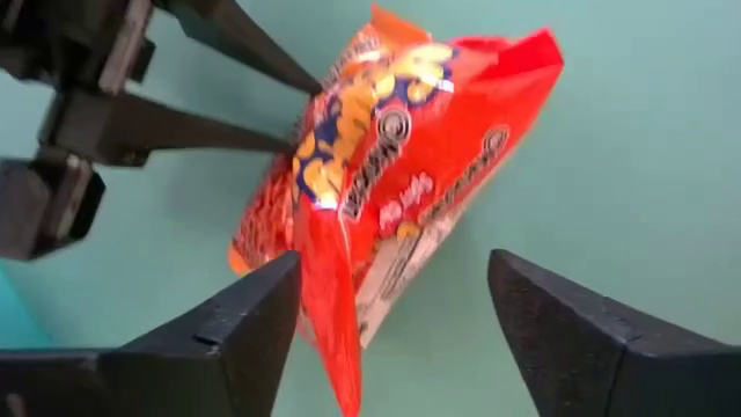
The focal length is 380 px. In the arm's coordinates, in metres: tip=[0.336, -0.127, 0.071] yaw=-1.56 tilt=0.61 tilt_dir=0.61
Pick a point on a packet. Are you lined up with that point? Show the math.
Packet: at (382, 198)
Where the gripper would land if it went straight down: (446, 268)
Offset right in the image ≈ -0.009 m
Offset up in the image ≈ 0.023 m
Image right, in the arm's axes = (cos(yaw), sin(yaw)) = (cos(-1.56), sin(-1.56)) = (0.011, -1.000)
Image up, in the arm's axes = (-sin(yaw), cos(yaw)) = (1.000, 0.011)
Move = offset right · image right + offset up · image up = -0.009 · (0.011, -1.000) + 0.023 · (1.000, 0.011) = (0.023, 0.009) m
Goal = tip + move = (0.336, -0.127) + (0.023, 0.009) = (0.359, -0.118) m
Length of the move = √(0.023² + 0.009²) = 0.025 m
Lined up (within 0.02 m)? 0.025 ≥ 0.02, so no
